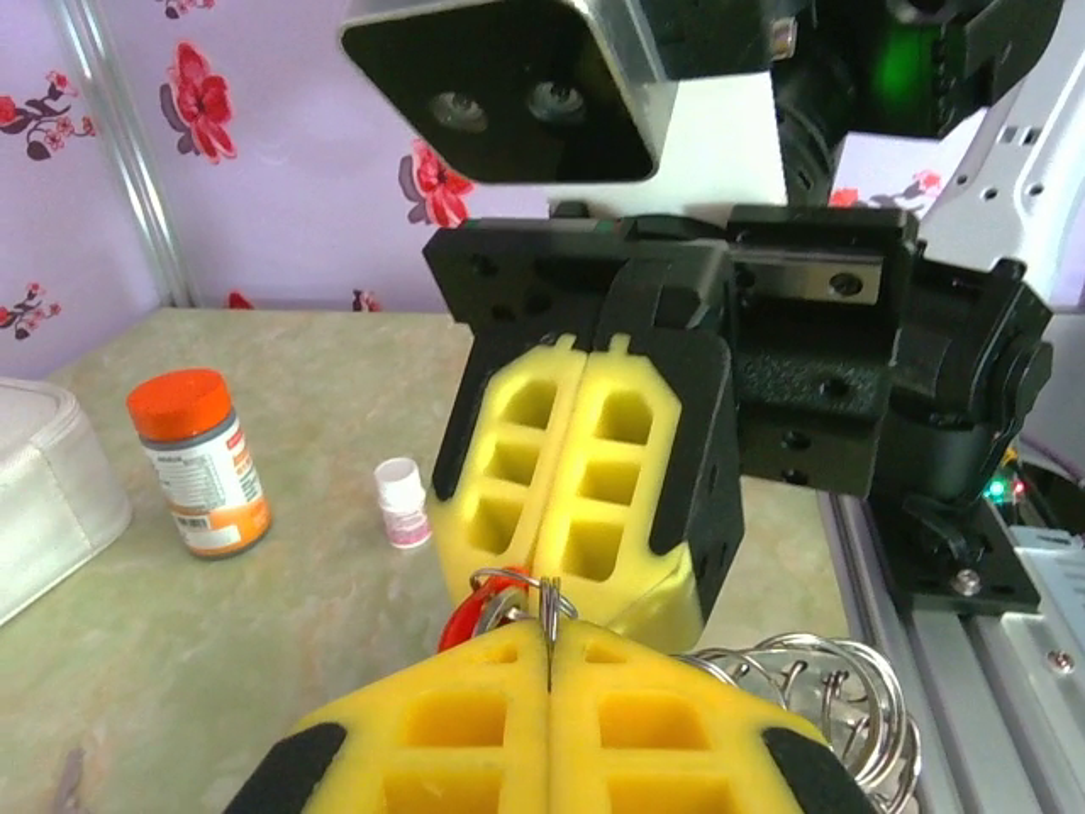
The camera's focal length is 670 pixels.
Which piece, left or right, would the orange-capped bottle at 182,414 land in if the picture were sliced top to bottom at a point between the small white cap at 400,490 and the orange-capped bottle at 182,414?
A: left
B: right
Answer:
A
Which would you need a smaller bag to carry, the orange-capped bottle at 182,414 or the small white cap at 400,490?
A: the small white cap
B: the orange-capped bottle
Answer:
A
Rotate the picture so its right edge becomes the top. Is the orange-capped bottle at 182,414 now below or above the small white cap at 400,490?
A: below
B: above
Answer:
A
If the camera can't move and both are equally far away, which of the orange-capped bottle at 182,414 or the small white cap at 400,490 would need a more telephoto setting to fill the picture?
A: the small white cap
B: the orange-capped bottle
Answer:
A
